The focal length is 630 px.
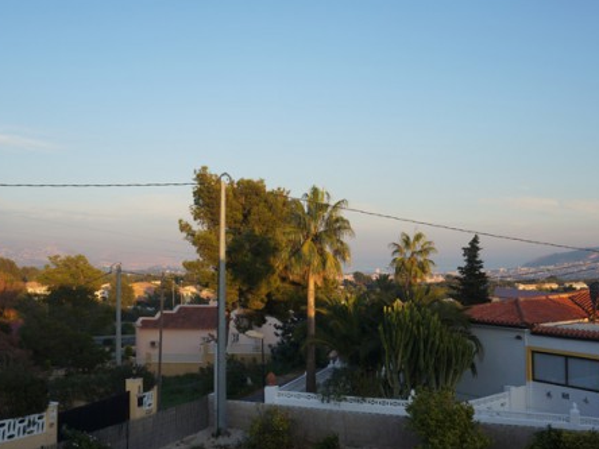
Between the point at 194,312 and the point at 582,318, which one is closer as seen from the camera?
the point at 582,318

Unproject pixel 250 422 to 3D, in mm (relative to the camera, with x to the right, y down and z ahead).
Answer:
(-1500, 6048, 19156)

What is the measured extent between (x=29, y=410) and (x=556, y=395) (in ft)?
51.3

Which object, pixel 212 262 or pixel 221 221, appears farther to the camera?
pixel 212 262

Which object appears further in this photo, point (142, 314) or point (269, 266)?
point (142, 314)

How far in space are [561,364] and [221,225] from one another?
1155cm

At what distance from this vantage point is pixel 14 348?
89.1ft

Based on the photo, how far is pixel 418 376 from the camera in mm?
19652

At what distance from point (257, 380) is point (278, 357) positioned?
4331mm

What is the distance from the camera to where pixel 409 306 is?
65.5ft

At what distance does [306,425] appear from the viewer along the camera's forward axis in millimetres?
18337

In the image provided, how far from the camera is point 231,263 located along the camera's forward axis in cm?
2879

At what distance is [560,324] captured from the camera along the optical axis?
21.4 metres

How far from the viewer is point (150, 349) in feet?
149

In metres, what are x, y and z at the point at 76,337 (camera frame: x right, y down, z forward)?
(-13.01, 6.61, 36.71)

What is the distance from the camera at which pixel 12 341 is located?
2800 centimetres

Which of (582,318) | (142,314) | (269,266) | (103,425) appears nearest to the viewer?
(103,425)

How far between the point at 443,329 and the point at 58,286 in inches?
2025

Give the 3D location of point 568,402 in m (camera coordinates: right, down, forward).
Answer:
(8.39, 5.56, 19.65)

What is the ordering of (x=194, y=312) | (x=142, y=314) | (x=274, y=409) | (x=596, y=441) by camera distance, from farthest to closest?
1. (x=142, y=314)
2. (x=194, y=312)
3. (x=274, y=409)
4. (x=596, y=441)

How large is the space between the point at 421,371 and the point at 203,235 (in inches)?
543

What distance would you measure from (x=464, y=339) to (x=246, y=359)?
2477 centimetres

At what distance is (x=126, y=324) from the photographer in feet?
247
